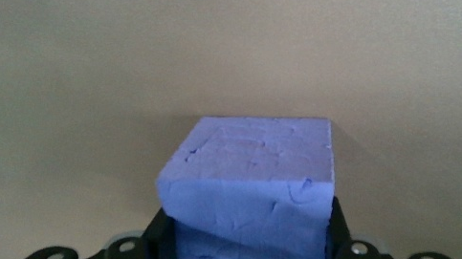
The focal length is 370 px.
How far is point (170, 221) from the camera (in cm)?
13.3
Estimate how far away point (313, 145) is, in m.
0.149
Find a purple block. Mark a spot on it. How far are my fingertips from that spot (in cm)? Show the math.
Where the fingertips would meet: pixel (253, 225), depth: about 16.4 cm
Purple block: pixel (247, 183), depth: about 12.5 cm
Forward = object depth - fingertip depth = 12.5 - 16.4 = -3.9 cm
Right of the fingertips: about 0.0 cm
Down from the fingertips: about -2.9 cm
Straight-line distance = sqrt(forward^2 + right^2 + down^2) = sqrt((-3.9)^2 + 0.0^2 + (-2.9)^2) = 4.9 cm
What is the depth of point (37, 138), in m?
0.192
